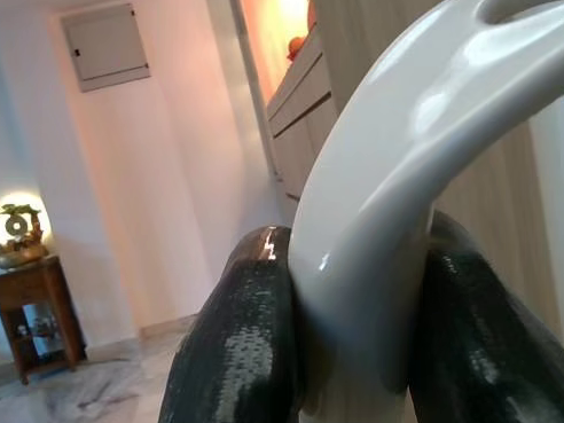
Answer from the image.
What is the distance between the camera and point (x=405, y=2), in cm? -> 102.3 cm
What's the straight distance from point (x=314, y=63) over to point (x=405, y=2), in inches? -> 9.3 in
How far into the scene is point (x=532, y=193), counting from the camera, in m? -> 1.106 m
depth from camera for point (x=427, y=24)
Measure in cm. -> 7.1 cm
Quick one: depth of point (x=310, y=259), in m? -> 0.066 m
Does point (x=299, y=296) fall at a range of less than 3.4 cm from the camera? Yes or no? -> no
